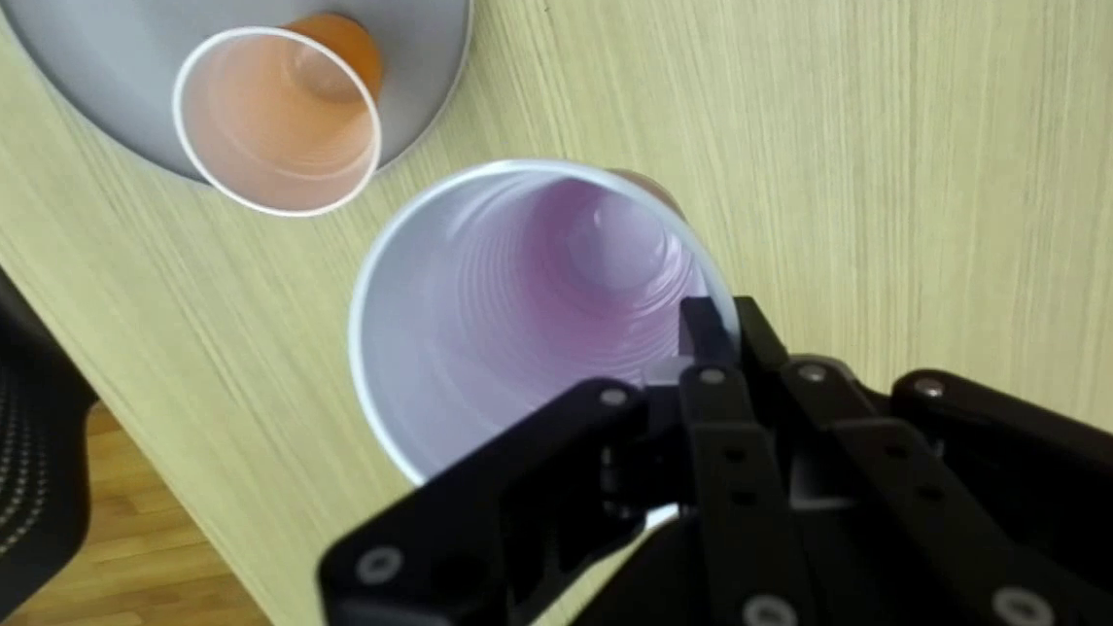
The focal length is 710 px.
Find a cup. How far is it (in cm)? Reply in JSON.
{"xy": [277, 85], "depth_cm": 39.9}
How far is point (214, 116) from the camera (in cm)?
34.6
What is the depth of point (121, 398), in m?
0.555
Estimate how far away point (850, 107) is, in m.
0.473
